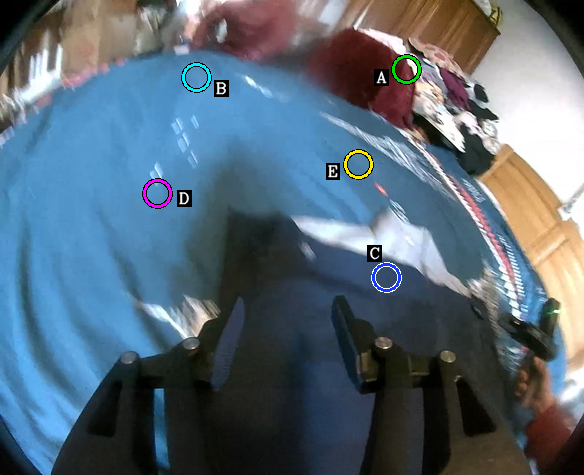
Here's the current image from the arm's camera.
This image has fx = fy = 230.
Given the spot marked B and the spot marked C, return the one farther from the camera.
Of the spot marked B and the spot marked C, the one with the larger depth is the spot marked B.
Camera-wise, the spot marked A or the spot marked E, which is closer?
Between the spot marked E and the spot marked A, the nearer to the camera turns out to be the spot marked E.
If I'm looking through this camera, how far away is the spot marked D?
From the lens, the spot marked D is about 7.1 inches away.
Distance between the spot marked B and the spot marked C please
Measured in 3D, the distance from the spot marked B to the spot marked C is 21.0 inches.
